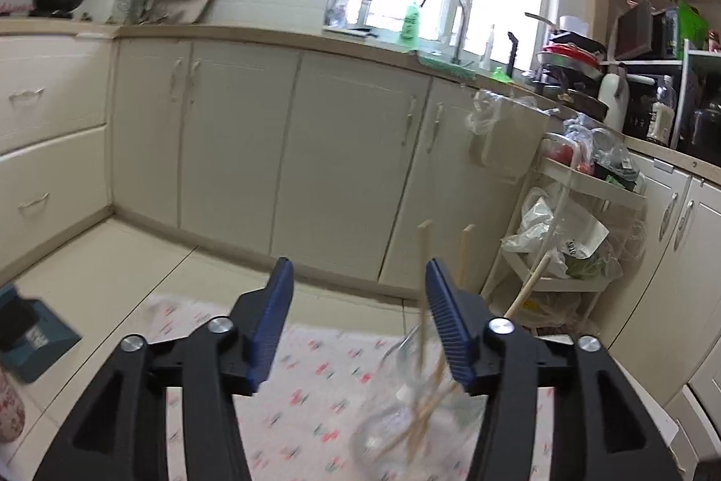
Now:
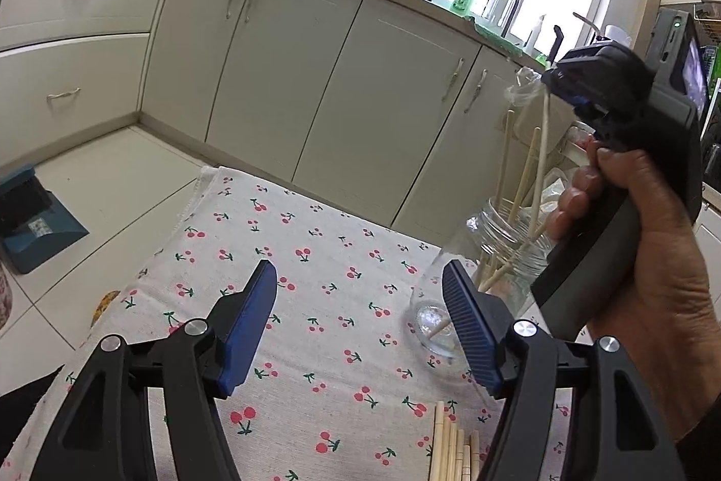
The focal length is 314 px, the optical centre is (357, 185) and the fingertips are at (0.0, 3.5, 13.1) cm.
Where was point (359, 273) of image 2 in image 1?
[304, 396]
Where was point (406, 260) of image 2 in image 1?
[358, 367]
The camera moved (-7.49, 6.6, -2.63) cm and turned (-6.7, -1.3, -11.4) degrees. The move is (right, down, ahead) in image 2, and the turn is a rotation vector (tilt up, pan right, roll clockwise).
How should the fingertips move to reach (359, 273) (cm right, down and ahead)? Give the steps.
In image 1: (304, 396)
Lens distortion: too large to triangulate
Estimated depth ~ 27.1 cm
Right of the camera ~ 0.2 cm
Down from the camera ~ 7.8 cm
Offset = (right, down, depth) - fingertips = (0.2, 7.8, 27.1) - (0.0, 3.5, 13.1) = (0.2, 4.3, 14.0) cm
Between the fingers? no
